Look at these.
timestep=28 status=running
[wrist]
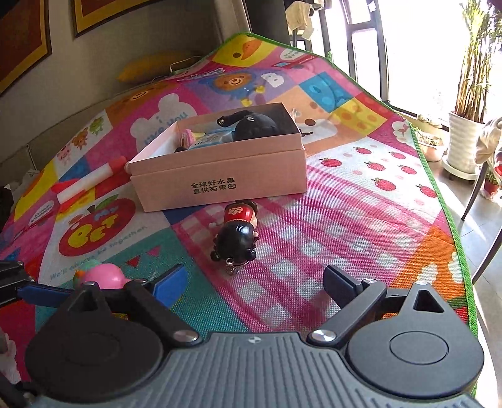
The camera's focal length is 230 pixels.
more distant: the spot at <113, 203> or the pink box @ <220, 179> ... The spot at <113, 203>.
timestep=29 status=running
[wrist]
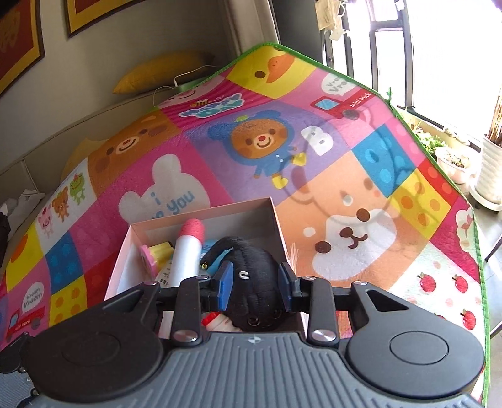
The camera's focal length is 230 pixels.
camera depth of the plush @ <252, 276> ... 19.8 centimeters.
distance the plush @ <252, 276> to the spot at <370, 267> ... 16.1 centimeters.
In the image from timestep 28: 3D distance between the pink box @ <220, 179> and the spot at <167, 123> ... 28.6 centimeters.
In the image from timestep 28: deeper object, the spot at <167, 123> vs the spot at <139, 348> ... The spot at <167, 123>.
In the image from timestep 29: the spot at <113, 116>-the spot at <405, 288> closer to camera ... The spot at <405, 288>.
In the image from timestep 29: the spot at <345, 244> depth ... 29.5 centimeters.
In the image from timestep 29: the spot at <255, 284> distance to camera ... 19.4 centimeters.
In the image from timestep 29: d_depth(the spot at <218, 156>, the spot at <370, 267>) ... 7.1 centimeters.
